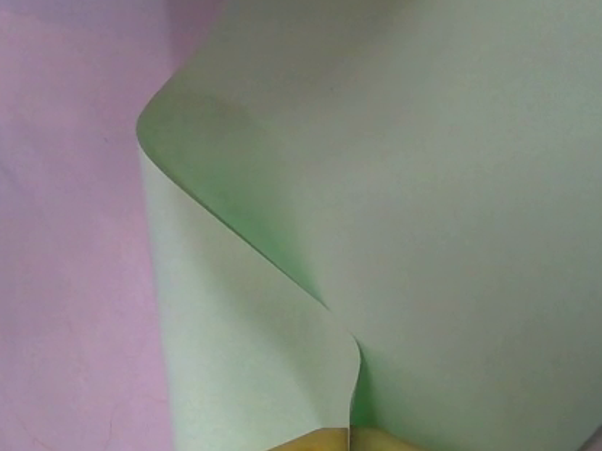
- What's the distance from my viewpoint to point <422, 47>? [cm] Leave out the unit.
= 8.4
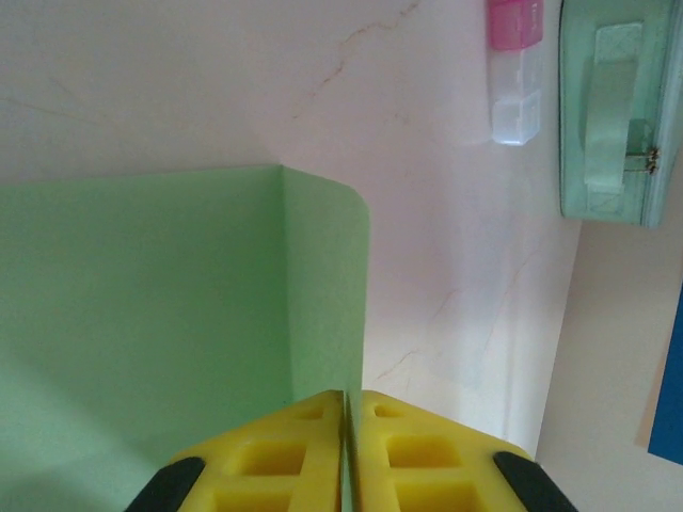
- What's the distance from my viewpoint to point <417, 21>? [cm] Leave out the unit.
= 19.4
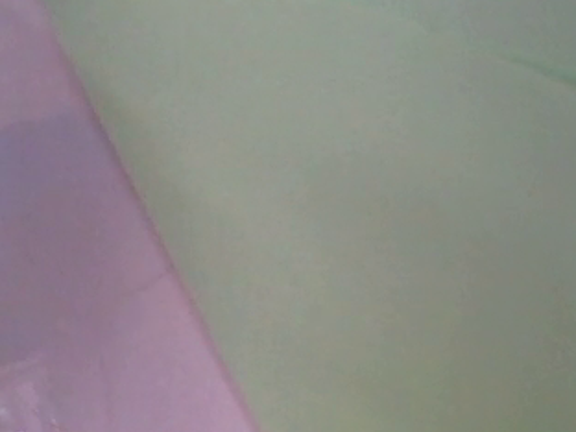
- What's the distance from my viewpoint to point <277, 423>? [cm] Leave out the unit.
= 9.1
